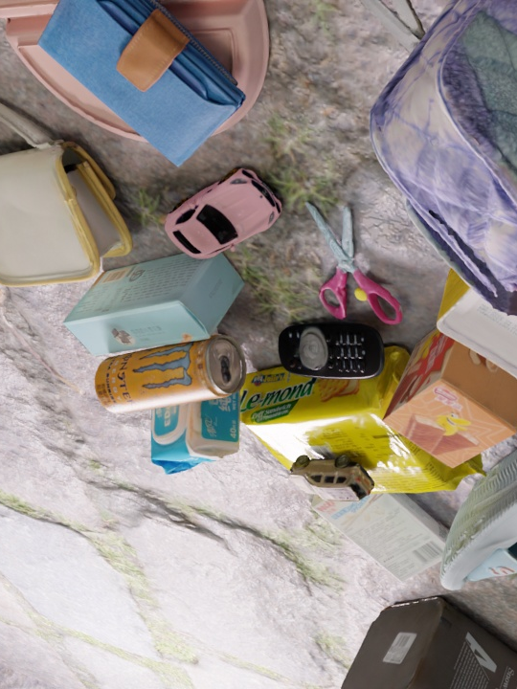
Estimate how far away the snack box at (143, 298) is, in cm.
83.2
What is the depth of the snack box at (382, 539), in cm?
100.3
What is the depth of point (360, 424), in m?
0.844
